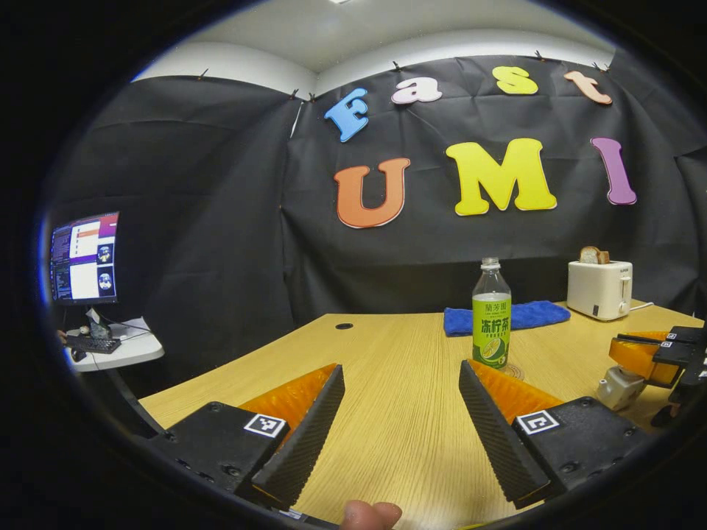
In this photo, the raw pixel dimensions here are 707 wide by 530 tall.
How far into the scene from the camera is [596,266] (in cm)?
32.0

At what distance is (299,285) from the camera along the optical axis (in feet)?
2.930

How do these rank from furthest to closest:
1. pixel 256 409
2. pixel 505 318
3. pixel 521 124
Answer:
1. pixel 521 124
2. pixel 505 318
3. pixel 256 409

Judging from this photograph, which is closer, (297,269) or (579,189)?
(579,189)

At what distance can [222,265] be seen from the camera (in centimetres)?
72.3

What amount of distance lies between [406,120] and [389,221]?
1.616ft

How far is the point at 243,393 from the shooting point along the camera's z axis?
0.973ft

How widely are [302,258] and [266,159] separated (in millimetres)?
513

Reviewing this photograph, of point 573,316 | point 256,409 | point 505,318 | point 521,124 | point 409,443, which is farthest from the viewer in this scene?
point 521,124

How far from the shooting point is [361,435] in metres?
0.198

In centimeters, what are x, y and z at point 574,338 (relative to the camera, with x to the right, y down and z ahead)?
(41.9, 16.6, 28.2)

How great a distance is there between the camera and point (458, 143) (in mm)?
623

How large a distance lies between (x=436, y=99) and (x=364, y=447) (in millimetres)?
1133

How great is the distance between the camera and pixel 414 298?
0.712 metres

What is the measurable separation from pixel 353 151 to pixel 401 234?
0.456 meters

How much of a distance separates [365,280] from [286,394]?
683mm

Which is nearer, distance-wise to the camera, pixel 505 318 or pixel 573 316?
pixel 505 318

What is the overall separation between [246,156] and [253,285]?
0.583m

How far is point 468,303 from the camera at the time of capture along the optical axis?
632 millimetres

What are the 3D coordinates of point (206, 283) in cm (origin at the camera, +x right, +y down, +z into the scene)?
(-49.8, 6.5, 67.8)

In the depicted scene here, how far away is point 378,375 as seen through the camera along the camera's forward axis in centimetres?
34.4

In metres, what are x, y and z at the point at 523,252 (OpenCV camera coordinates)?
(0.469, -0.042, 0.530)

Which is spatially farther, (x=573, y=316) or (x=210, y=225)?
(x=210, y=225)
